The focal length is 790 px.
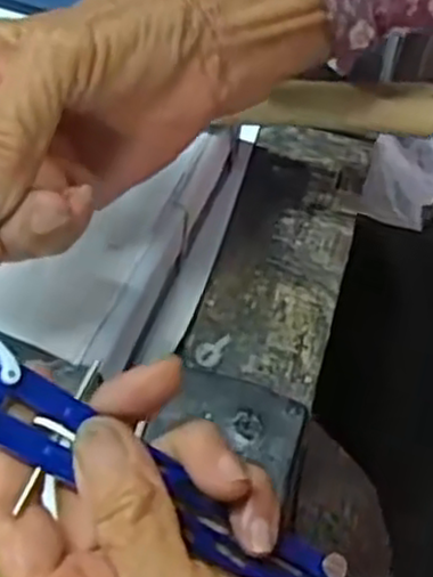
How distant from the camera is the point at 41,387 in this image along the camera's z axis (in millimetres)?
227

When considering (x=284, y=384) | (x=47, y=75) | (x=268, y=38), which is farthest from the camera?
(x=284, y=384)

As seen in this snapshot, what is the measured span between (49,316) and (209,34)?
0.111 metres

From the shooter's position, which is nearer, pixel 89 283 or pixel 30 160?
pixel 30 160

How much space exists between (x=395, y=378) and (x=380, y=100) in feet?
0.977

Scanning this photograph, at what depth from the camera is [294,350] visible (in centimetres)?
32.5

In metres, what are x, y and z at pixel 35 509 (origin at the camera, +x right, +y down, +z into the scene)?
(-0.049, 0.058, 0.221)

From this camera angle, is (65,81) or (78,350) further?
(78,350)

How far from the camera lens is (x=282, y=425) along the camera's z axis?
0.978 feet

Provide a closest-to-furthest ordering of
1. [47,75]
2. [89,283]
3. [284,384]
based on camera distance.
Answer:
[47,75] → [89,283] → [284,384]

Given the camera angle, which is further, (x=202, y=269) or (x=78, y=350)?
(x=202, y=269)

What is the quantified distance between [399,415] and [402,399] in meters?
0.013

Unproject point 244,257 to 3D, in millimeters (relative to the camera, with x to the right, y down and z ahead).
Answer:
(12, -14, 347)

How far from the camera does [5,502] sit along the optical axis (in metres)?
0.218

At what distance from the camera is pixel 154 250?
0.971 ft

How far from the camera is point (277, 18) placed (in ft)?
0.829

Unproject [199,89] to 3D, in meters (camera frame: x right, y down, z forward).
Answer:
(-0.005, -0.064, 0.248)

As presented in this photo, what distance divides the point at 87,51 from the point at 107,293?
99 mm

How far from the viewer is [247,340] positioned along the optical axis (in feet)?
1.073

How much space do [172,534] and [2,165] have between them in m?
0.105

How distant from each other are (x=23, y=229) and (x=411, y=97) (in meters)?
0.173

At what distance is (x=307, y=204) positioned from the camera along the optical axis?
364mm

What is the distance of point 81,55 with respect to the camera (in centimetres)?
21.1
